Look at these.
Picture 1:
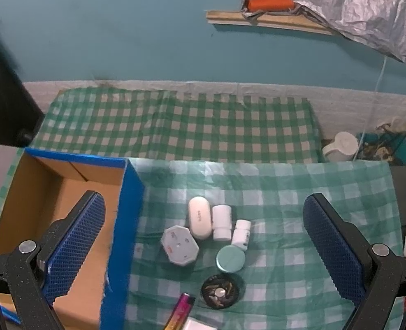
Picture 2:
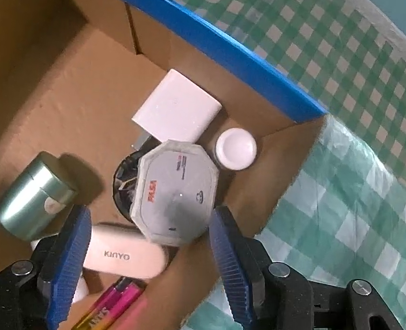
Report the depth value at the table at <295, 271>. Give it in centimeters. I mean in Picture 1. 38.7
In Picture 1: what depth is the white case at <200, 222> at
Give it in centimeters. 41.3
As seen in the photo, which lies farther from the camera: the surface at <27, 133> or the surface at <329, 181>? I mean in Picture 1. surface at <27, 133>
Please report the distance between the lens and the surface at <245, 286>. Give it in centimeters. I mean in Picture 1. 38.3
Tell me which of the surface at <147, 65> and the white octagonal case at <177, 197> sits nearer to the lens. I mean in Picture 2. white octagonal case at <177, 197>
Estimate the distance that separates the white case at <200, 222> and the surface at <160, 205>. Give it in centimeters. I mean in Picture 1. 8.6
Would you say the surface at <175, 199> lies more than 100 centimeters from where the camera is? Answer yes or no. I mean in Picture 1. no
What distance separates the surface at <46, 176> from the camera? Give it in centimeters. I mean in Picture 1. 46.2
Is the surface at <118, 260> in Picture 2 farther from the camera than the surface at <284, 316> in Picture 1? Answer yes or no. no
